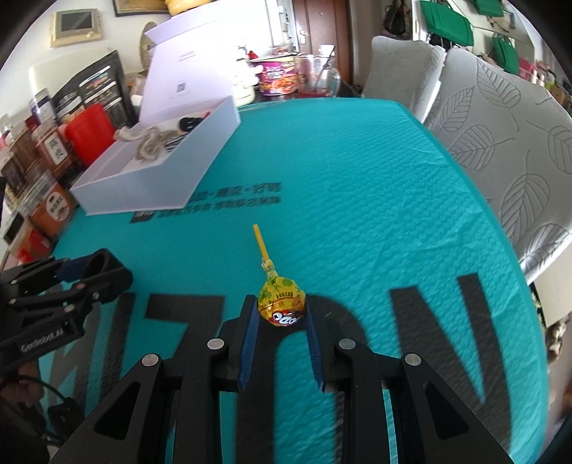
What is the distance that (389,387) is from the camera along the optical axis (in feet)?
0.198

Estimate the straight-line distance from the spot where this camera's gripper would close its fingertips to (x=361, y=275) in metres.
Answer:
0.059

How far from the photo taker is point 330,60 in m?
0.301

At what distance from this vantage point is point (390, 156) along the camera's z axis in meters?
0.221

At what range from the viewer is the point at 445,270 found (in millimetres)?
133

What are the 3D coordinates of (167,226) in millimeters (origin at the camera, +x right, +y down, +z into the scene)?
(-115, -18, 201)

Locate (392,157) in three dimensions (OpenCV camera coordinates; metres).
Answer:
(0.130, -0.100, 0.219)

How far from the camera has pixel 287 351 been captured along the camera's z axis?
0.121 meters

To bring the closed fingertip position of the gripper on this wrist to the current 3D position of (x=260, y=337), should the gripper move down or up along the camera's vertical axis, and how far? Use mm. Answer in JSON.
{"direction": "down", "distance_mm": 22}

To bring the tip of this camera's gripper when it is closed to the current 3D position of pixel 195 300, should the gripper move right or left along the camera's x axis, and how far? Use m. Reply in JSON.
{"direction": "left", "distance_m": 0.063}

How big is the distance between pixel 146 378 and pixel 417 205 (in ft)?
0.735

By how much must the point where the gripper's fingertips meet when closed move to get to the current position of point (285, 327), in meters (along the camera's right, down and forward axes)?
(0.001, 0.016, 0.001)

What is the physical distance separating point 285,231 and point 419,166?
0.574 feet

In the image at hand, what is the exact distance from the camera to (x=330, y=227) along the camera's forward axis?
17.3 cm

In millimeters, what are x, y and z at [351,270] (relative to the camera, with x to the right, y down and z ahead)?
(50, 19, 149)

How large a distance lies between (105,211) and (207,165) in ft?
0.548

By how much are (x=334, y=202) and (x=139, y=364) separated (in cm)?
18.3

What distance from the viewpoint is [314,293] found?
5.61 inches

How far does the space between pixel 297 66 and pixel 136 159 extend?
344 mm

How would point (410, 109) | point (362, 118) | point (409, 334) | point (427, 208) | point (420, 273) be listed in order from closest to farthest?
point (409, 334) → point (420, 273) → point (427, 208) → point (362, 118) → point (410, 109)

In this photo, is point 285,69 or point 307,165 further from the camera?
point 285,69

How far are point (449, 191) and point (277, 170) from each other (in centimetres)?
18.8

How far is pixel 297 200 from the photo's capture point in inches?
7.76

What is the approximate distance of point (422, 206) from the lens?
173 mm

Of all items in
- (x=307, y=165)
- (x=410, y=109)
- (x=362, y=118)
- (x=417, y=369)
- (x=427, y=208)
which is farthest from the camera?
(x=410, y=109)

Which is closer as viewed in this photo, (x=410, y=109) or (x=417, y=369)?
(x=417, y=369)
